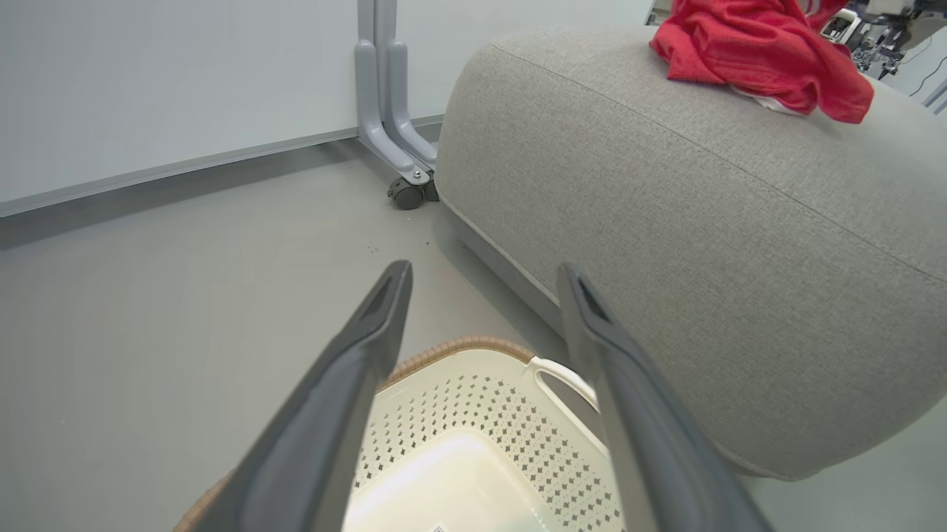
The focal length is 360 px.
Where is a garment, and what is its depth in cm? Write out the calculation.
Location: (744, 43)
Opposite edges: (660, 27), (852, 62)
Apparent size = sqrt((852 - 660)^2 + (62 - 27)^2) = 195 px
Actual size: about 15.7 cm
Depth = focal length * actual size / apparent size = 360 * 15.7 / 195 = 29.0 cm
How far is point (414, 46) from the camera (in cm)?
69.3
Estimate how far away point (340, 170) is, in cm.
73.0
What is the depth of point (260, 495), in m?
0.05
